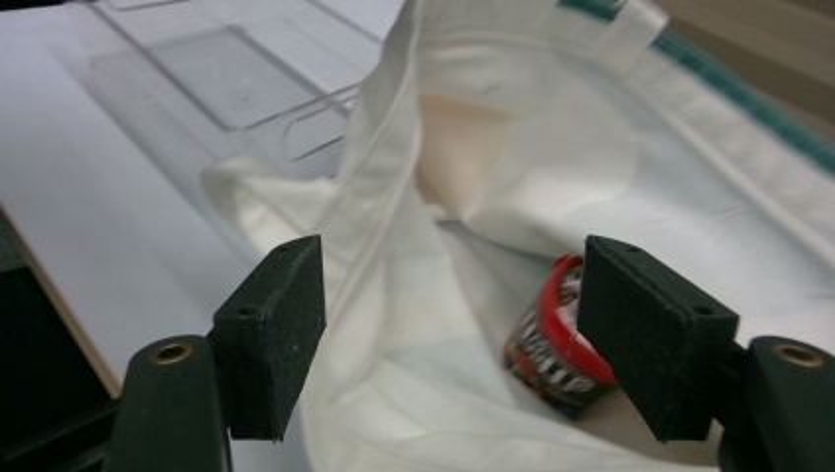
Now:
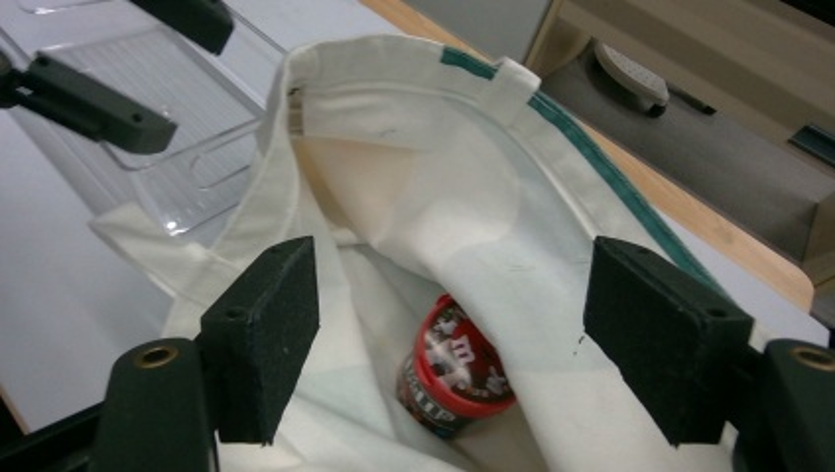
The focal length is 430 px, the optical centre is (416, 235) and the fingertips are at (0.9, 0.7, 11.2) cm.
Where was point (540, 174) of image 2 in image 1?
[662, 123]
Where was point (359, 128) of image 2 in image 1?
[464, 84]
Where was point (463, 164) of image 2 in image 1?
[569, 123]
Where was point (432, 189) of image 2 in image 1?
[533, 154]
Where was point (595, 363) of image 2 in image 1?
[772, 309]
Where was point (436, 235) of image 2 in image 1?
[544, 196]
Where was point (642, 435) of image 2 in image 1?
out of view
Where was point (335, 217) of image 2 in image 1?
[426, 191]
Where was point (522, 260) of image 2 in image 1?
[651, 214]
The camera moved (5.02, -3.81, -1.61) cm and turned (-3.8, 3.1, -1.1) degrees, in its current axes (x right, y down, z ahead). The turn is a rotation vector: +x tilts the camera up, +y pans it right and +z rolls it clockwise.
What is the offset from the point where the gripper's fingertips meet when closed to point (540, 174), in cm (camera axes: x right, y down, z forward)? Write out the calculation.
Match in image 1: (662, 123)
Lens distortion: small
Corrected for the turn = (662, 123) rotated by (3.8, -3.1, 1.1) degrees = (639, 100)
Parallax in x = 639 − 540 = 99 px
Pixels from centre = 639 − 416 = 223 px
Depth = (focal length × move right − pixels from centre × move ahead) / parallax = (430 × 5.02 − 223 × (-1.61)) / 99 = (2158.6 − (-359.03)) / 99 = 2517.63 / 99 = 25.4 cm
Right of the camera = (x − centre x) × depth / focal length = (540 − 416) × 25.4 / 430 = 7.3 cm
Down from the camera = (y − centre y) × depth / focal length = (174 − 235) × 25.4 / 430 = -3.6 cm
From the fingertips = (right, down, depth) − fingertips = (7.3, -3.6, 25.4) − (0.9, 0.7, 11.2) = (6.4, -4.3, 14.2) cm
Would the fingertips close on that exact spot? no
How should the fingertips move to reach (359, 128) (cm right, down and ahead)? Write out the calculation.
Match in image 1: (464, 84)
Lens distortion: small
Corrected for the turn = (464, 84) rotated by (3.8, -3.1, 1.1) degrees = (445, 53)
Parallax in x = 445 − 359 = 86 px
Pixels from centre = 445 − 416 = 29 px
Depth = (focal length × move right − pixels from centre × move ahead) / parallax = (430 × 5.02 − 29 × (-1.61)) / 86 = (2158.6 − (-46.69)) / 86 = 2205.29 / 86 = 25.6 cm
Right of the camera = (x − centre x) × depth / focal length = (359 − 416) × 25.6 / 430 = -3.4 cm
Down from the camera = (y − centre y) × depth / focal length = (128 − 235) × 25.6 / 430 = -6.4 cm
From the fingertips = (right, down, depth) − fingertips = (-3.4, -6.4, 25.6) − (0.9, 0.7, 11.2) = (-4.3, -7.1, 14.4) cm
Would the fingertips close on that exact spot? no
